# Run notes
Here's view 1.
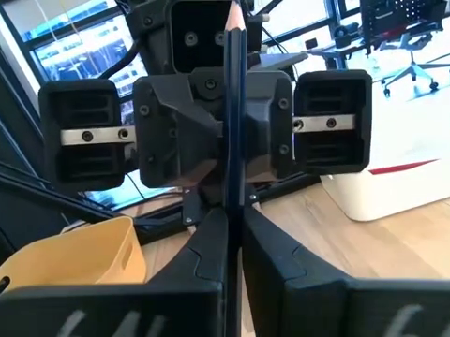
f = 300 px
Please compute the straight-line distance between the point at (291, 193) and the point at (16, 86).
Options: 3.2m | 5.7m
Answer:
3.2m
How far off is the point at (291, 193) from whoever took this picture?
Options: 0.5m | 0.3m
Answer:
0.5m
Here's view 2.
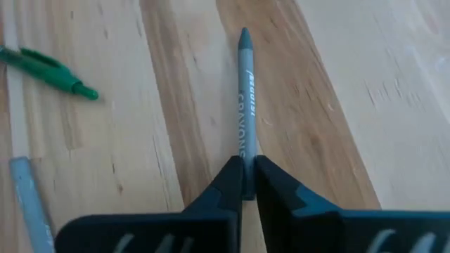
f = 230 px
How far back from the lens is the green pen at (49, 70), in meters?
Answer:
0.1m
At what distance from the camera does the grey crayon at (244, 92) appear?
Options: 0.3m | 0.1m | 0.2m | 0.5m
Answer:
0.1m
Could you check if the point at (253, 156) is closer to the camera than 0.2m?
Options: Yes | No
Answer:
Yes
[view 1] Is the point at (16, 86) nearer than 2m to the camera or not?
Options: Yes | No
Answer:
No
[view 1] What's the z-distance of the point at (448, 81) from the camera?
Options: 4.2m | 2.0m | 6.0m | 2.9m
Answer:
2.9m
